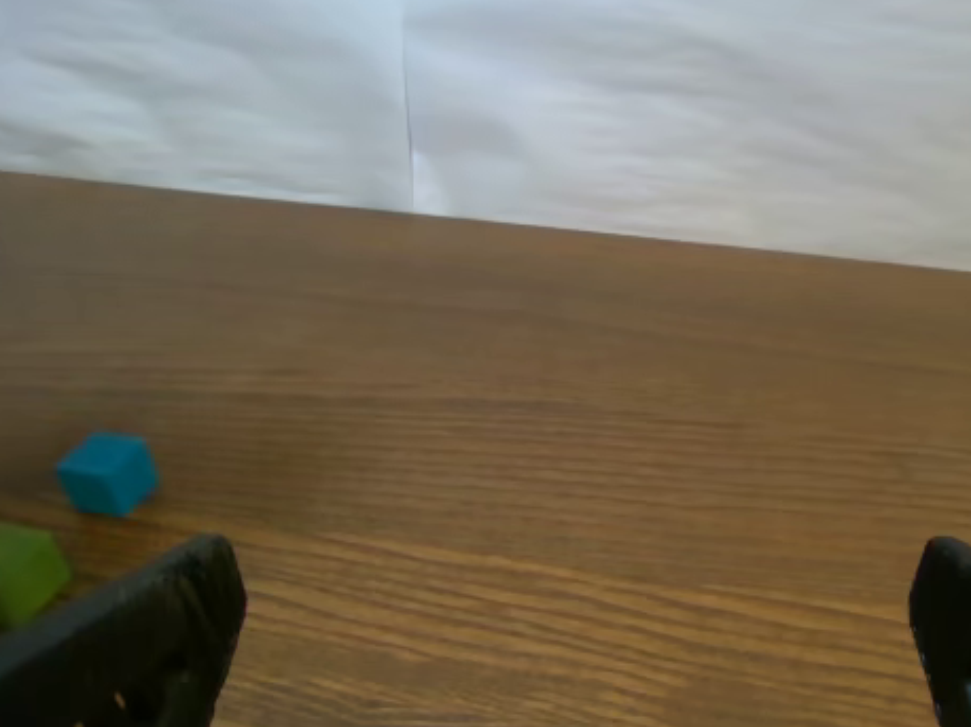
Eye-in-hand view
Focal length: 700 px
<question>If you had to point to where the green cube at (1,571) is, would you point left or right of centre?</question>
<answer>left</answer>
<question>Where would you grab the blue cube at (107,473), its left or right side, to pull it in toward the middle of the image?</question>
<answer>right</answer>
